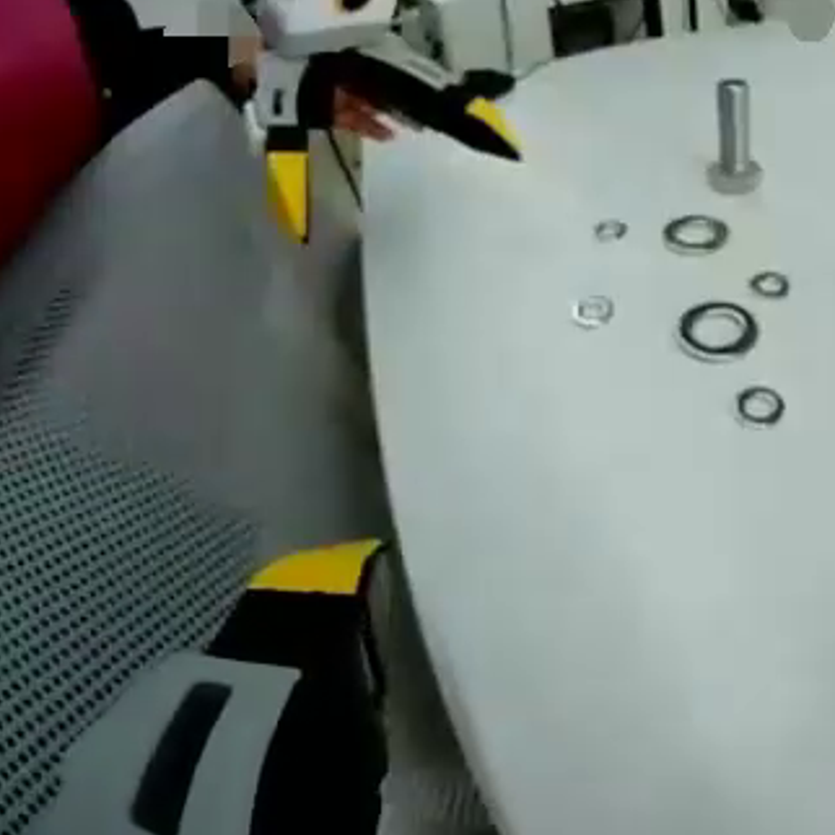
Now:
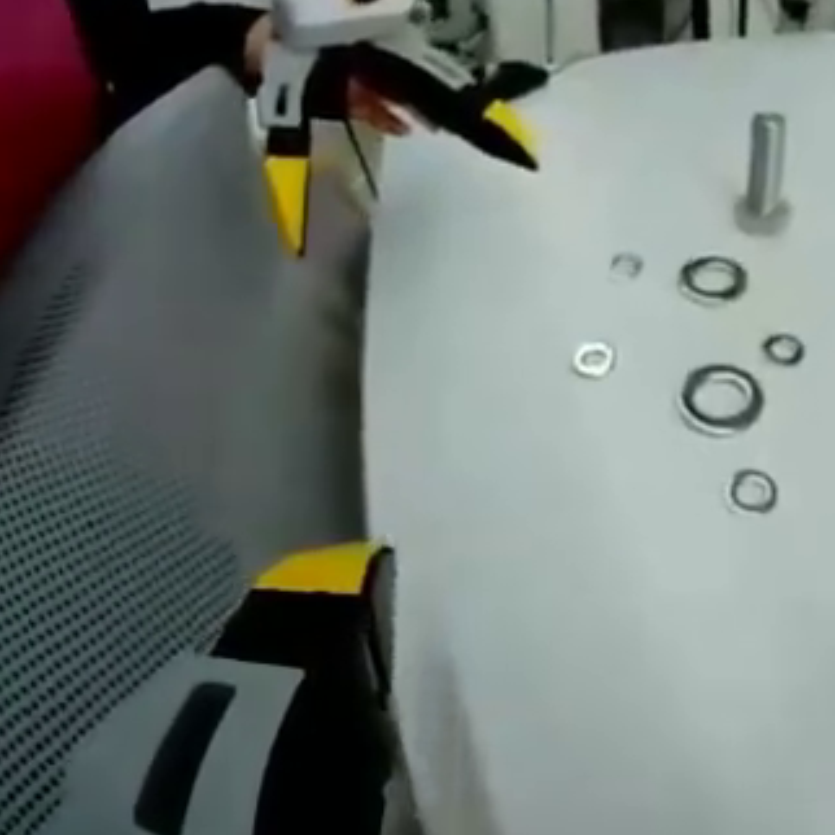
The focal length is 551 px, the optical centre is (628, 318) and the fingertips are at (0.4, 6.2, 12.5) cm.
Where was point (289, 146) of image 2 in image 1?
[288, 142]
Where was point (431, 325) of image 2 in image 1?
[431, 304]
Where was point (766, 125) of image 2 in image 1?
[730, 90]
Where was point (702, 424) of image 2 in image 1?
[702, 353]
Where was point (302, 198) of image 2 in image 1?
[304, 188]
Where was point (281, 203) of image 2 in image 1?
[283, 194]
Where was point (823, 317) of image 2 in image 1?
[804, 257]
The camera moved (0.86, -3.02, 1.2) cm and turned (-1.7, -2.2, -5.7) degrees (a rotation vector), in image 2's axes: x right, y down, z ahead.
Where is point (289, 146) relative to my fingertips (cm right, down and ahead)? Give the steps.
Match in image 1: (288, 142)
Lens distortion: too large to triangulate
Estimated depth ≈ 22.5 cm
Right of the camera ≈ -16.8 cm
Down from the camera ≈ -8.5 cm
From the fingertips = (right, down, depth) - fingertips = (-16.8, -8.5, 22.5) - (0.4, 6.2, 12.5) = (-17.2, -14.7, 10.0) cm
Between the fingers? no
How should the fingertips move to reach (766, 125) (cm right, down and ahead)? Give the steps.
Match in image 1: (730, 90)
Lens distortion: too large to triangulate
Estimated depth ≈ 27.1 cm
Right of the camera ≈ 7.2 cm
Down from the camera ≈ -10.1 cm
From the fingertips = (right, down, depth) - fingertips = (7.2, -10.1, 27.1) - (0.4, 6.2, 12.5) = (6.8, -16.3, 14.6) cm
Between the fingers? no
